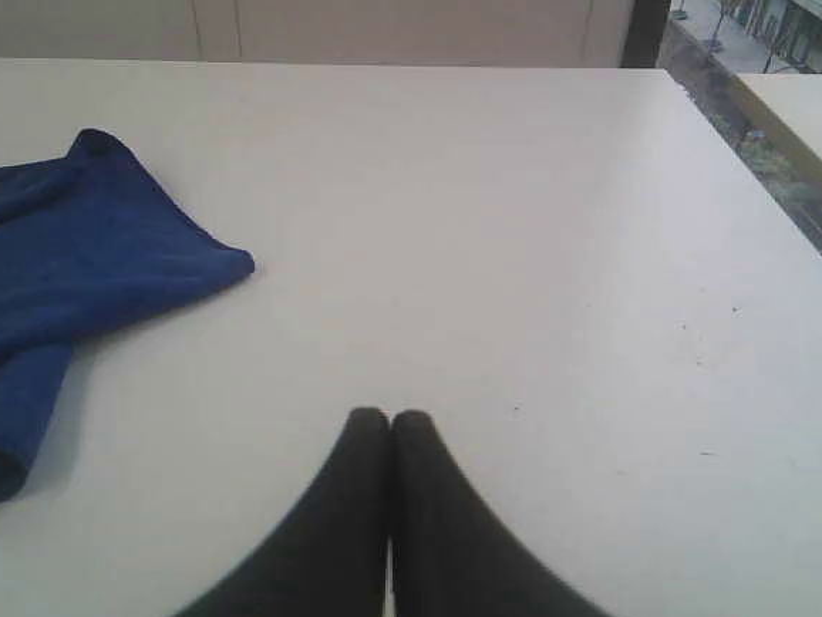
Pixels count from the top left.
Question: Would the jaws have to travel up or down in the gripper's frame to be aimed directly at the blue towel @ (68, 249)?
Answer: down

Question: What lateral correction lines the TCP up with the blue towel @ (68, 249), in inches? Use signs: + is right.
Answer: -7.1

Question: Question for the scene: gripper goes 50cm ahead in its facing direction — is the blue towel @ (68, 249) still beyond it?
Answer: No

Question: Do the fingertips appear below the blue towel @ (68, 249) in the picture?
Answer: Yes

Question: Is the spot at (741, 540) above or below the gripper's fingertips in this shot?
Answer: Below

